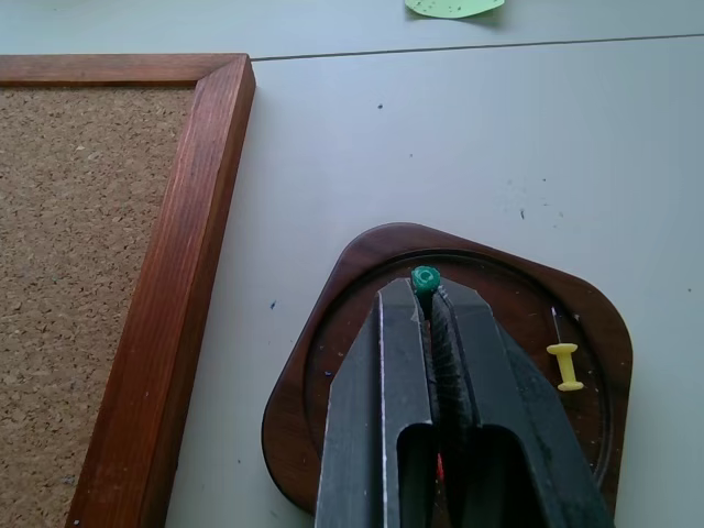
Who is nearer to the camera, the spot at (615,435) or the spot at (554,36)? Closer: the spot at (615,435)
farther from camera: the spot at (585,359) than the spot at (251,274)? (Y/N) N
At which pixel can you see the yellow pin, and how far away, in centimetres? (567,366), 12.4 cm
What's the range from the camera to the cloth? I can't find the cloth in this picture.
